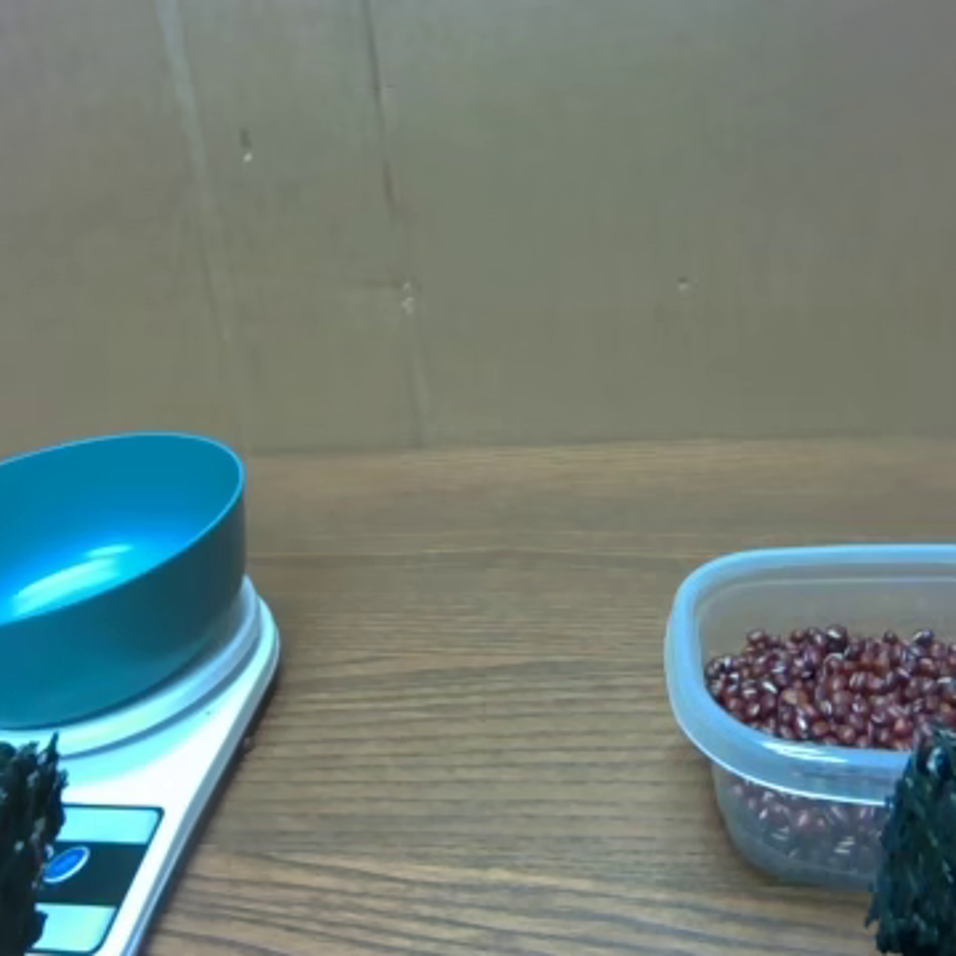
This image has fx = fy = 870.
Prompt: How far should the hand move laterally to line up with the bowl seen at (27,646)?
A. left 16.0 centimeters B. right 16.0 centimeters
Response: A

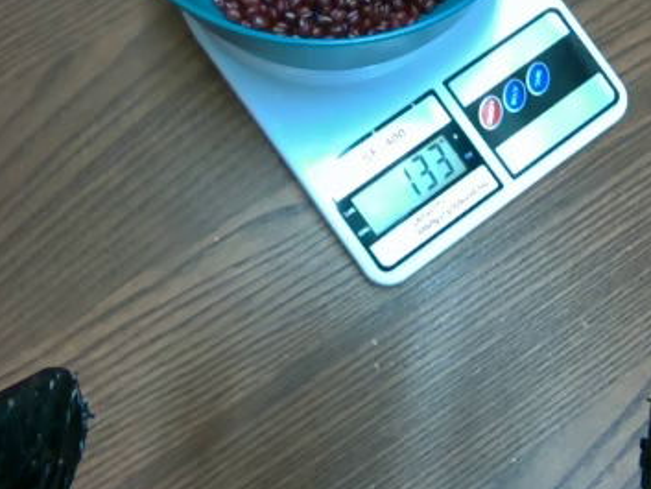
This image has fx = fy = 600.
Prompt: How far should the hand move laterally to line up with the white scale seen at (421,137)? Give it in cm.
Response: right 2.0 centimeters

